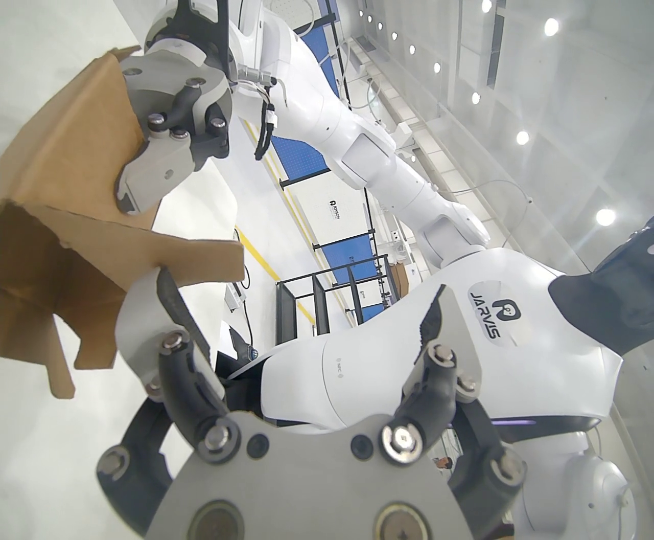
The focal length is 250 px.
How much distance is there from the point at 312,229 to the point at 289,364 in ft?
11.96

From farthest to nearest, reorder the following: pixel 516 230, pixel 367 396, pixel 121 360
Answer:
pixel 516 230 > pixel 367 396 > pixel 121 360

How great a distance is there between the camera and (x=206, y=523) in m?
0.04

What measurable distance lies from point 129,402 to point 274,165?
133.03 inches

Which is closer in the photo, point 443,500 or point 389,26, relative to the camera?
point 443,500

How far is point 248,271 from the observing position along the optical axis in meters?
1.95

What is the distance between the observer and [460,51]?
3682 mm

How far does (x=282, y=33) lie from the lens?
0.780ft

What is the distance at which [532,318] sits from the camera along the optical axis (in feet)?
1.03

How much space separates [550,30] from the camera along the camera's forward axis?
94.09 inches

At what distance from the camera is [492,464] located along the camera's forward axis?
0.192 feet

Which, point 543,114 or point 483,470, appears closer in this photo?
point 483,470

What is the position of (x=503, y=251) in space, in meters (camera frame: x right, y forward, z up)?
(0.322, 0.399, 0.038)

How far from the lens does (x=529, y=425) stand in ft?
0.97

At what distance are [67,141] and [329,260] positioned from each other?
14.415ft

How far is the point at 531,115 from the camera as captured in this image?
308.1cm

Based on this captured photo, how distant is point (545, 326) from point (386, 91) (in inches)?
265.20

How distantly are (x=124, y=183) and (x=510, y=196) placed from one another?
5.15 metres

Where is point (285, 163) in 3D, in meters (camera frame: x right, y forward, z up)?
(-0.360, 3.234, 1.470)

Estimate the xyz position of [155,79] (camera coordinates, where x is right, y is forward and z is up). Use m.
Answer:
(-0.093, 0.136, 0.115)

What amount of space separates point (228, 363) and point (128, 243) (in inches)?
32.71

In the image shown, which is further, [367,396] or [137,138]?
[367,396]

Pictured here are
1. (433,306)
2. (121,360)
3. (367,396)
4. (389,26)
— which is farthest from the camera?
(389,26)
